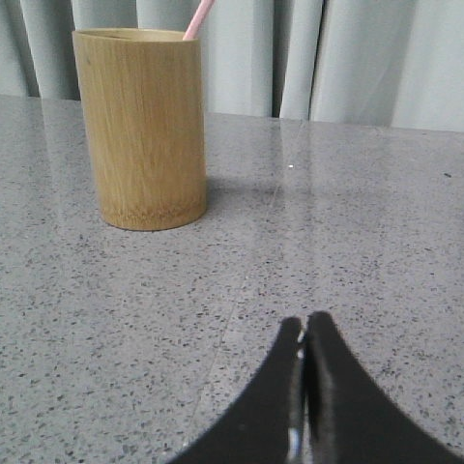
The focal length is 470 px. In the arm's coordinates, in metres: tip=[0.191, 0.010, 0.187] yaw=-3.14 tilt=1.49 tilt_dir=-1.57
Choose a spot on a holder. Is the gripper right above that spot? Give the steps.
Holder: at (143, 129)
Spot straight below the gripper: below the picture
Gap right in the picture ≈ -0.107 m
Gap up in the picture ≈ 0.209 m
Picture right, in the arm's axes = (cos(yaw), sin(yaw)) = (cos(-3.14), sin(-3.14)) = (-1.000, -0.002)
Picture up, in the arm's axes = (-sin(yaw), cos(yaw)) = (0.002, -1.000)
Move = gap right × picture right + gap up × picture up = -0.107 × (-1.000, -0.002) + 0.209 × (0.002, -1.000) = (0.107, -0.209) m
Goal = tip + move = (0.191, 0.010) + (0.107, -0.209) = (0.298, -0.199) m
Length of the move = √(0.107² + (-0.209)²) = 0.235 m
Lined up (within 0.02 m)? 0.235 ≥ 0.02, so no
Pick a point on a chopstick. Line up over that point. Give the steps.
Chopstick: at (197, 17)
Spot straight below the gripper: below the picture
Gap right in the picture ≈ -0.074 m
Gap up in the picture ≈ 0.247 m
Picture right, in the arm's axes = (cos(yaw), sin(yaw)) = (cos(-3.14), sin(-3.14)) = (-1.000, -0.002)
Picture up, in the arm's axes = (-sin(yaw), cos(yaw)) = (0.002, -1.000)
Move = gap right × picture right + gap up × picture up = -0.074 × (-1.000, -0.002) + 0.247 × (0.002, -1.000) = (0.074, -0.247) m
Goal = tip + move = (0.191, 0.010) + (0.074, -0.247) = (0.265, -0.237) m
Length of the move = √(0.074² + (-0.247)²) = 0.258 m
Lined up before the move (within 0.02 m)? 0.258 ≥ 0.02, so no
